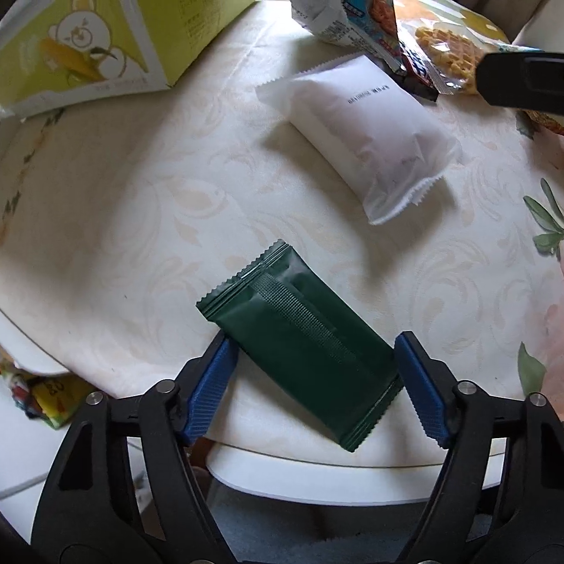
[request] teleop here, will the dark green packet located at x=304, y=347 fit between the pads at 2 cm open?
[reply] no
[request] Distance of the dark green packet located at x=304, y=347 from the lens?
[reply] The dark green packet located at x=304, y=347 sits about 11.1 cm away.
